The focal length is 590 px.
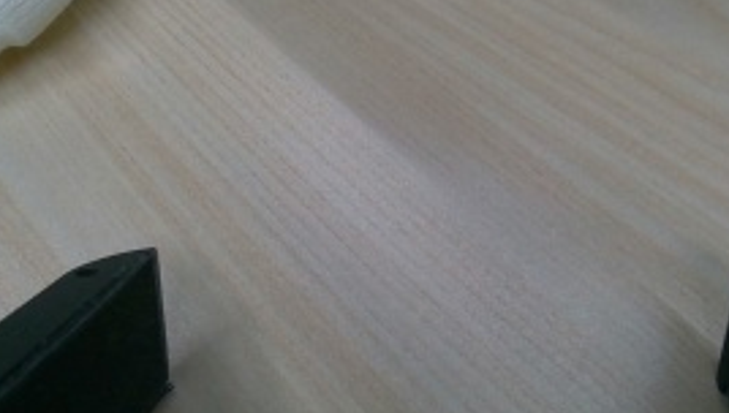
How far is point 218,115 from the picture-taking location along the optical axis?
4.87 inches

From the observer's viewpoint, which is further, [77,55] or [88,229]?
[77,55]

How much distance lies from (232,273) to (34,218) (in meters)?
0.040

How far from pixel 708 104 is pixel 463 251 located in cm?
6.4

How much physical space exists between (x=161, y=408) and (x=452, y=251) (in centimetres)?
5.6

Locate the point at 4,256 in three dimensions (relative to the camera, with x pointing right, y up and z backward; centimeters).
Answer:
(-6.6, -0.9, -10.9)

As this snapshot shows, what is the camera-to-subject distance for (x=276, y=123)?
0.401 feet

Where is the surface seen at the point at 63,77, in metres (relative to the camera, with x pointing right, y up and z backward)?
(-0.065, 0.028, -0.130)

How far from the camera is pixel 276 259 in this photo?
107 mm

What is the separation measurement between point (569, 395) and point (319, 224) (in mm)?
53

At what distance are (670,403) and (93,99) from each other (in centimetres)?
12.4

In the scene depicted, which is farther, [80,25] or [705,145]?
[80,25]

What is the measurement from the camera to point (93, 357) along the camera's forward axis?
6.5 centimetres

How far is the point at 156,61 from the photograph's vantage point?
0.132 meters

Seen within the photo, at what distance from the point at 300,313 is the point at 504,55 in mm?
72

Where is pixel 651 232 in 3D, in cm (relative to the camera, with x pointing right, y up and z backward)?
(5.3, -0.5, -10.8)

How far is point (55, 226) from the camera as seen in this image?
0.367 feet

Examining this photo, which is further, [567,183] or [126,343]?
[567,183]

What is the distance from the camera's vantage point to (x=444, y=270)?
0.105 m

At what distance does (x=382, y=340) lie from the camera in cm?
9.9

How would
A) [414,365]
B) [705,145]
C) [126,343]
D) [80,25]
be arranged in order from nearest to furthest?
[126,343], [414,365], [705,145], [80,25]

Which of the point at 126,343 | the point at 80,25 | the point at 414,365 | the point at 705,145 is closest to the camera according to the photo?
the point at 126,343

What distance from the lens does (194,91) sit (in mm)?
127
